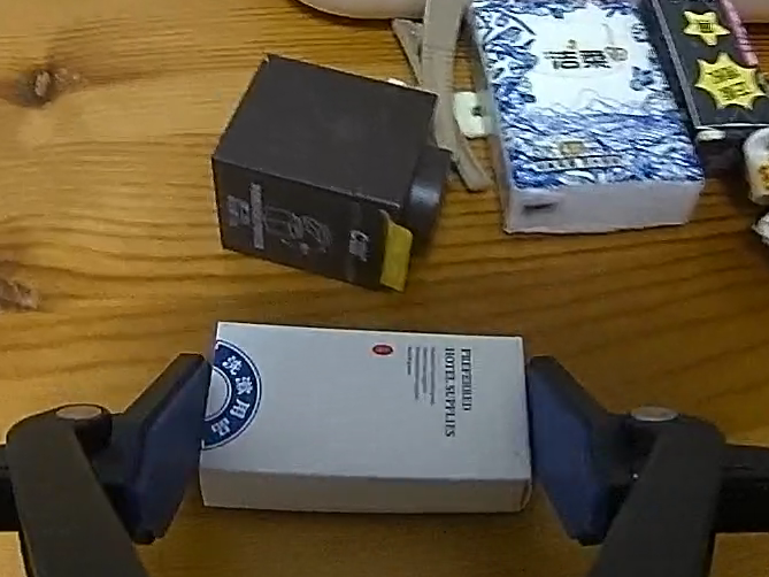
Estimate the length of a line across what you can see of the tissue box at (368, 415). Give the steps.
True span ≈ 3.1 cm
Edges: (363, 510), (373, 331)
Span in the image = sqrt((373 - 363)^2 + (510 - 331)^2) = 179 px
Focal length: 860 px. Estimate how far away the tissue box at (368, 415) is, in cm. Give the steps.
Distance from the camera = focal length * true span / span in the image = 860 * 3.1 / 179 = 14.9 cm
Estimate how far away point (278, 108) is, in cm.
17.7
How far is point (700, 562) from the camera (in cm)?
6.9
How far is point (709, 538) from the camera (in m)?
0.074
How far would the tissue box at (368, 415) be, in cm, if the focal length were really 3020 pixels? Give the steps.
Distance from the camera = focal length * true span / span in the image = 3020 * 3.1 / 179 = 52.3 cm
